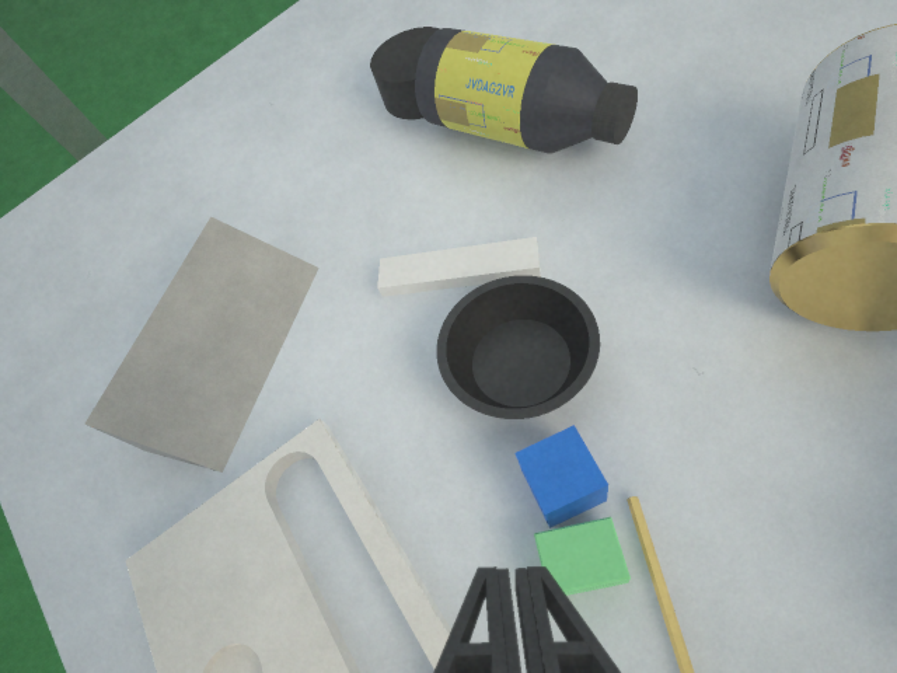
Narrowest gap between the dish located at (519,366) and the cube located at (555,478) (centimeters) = 1
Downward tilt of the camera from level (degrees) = 57
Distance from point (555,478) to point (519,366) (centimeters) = 7
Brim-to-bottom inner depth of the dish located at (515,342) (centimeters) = 2
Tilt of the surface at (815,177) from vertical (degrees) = 36
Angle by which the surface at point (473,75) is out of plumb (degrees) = 51
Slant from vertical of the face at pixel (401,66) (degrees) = 90
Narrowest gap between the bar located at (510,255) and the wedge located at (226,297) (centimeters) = 4
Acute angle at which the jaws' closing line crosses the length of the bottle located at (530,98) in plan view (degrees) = 34
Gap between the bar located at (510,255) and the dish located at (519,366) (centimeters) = 2
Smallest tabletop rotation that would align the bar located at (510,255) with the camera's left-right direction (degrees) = 1
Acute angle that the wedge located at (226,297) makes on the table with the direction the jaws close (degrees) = 73
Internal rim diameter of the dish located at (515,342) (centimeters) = 6
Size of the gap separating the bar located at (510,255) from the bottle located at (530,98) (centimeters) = 6
